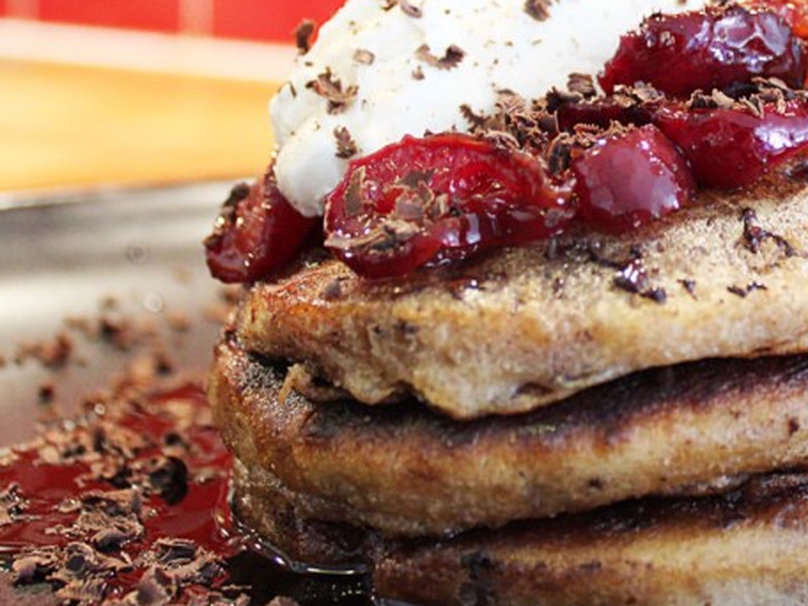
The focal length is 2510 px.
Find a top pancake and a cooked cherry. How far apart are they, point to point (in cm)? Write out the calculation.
Top pancake: pixel (647, 287), depth ≈ 26.3 cm
Cooked cherry: pixel (438, 204), depth ≈ 26.7 cm
Offset in the image plane ≈ 2.4 cm
Depth offset = 26.7 - 26.3 = 0.4 cm
Distance = √(offset in the image plane² + depth offset²) = √(2.4² + 0.4²) = 2.4 cm
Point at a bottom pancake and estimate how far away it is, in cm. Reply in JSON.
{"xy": [713, 546], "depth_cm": 26.7}
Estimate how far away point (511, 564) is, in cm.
26.7
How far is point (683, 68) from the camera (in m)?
0.29
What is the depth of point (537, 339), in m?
0.26
